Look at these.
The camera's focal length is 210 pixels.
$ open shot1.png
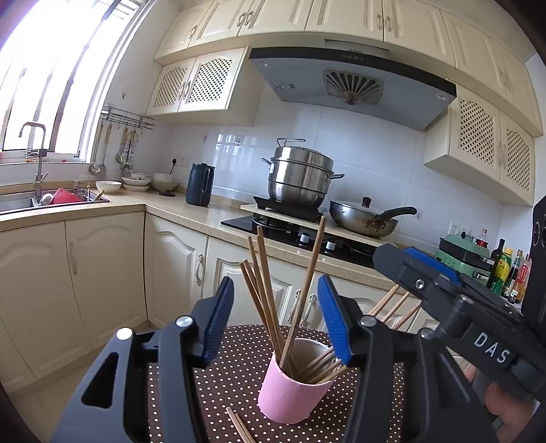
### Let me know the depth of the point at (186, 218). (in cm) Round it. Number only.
78

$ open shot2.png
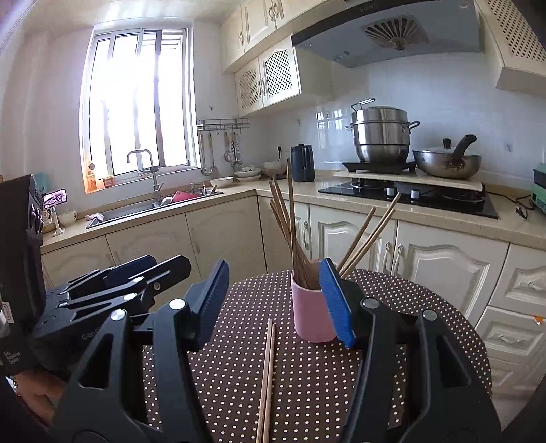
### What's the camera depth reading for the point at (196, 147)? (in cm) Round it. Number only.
151

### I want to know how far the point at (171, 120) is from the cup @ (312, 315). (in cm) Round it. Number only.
169

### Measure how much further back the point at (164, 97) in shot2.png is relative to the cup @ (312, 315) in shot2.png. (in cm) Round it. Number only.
109

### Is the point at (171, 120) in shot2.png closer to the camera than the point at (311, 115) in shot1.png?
No.

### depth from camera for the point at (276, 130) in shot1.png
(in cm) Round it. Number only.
121

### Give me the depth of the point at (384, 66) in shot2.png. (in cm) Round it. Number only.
89

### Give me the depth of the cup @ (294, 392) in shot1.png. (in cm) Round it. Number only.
17

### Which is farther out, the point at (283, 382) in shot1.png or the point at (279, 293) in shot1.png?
point at (279, 293) in shot1.png

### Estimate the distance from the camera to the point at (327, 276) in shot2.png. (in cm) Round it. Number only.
10

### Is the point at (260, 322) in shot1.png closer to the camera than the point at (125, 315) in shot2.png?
No.

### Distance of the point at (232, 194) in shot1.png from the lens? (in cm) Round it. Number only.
136

